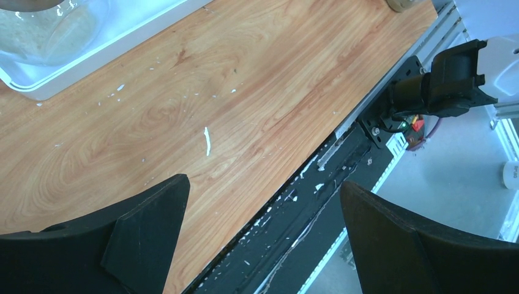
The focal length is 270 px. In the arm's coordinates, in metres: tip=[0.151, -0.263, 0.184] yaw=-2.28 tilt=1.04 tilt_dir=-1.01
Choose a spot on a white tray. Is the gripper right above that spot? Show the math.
White tray: pixel (37, 85)
Spot straight below the gripper: (195, 178)
Gap right in the image ≈ -0.141 m
Gap up in the image ≈ 0.072 m
Image right, in the arm's axes = (cos(yaw), sin(yaw)) = (cos(-2.28), sin(-2.28)) = (-0.651, -0.759)
Image up, in the arm's axes = (-sin(yaw), cos(yaw)) = (0.759, -0.651)
Move = gap right * image right + gap up * image up = -0.141 * (-0.651, -0.759) + 0.072 * (0.759, -0.651) = (0.146, 0.060) m
Goal = tip + move = (0.151, -0.263) + (0.146, 0.060) = (0.297, -0.203) m
Length of the move = sqrt(0.146^2 + 0.060^2) = 0.158 m
Lined up (within 0.02 m)? 0.158 >= 0.02, so no
